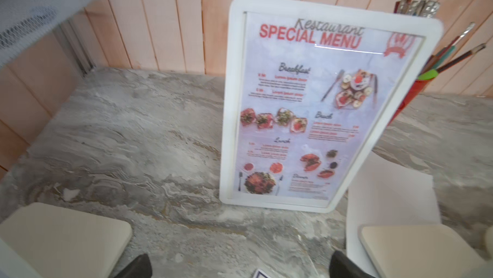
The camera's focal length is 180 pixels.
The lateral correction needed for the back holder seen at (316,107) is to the right.
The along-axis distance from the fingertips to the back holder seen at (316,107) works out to 0.11 metres.
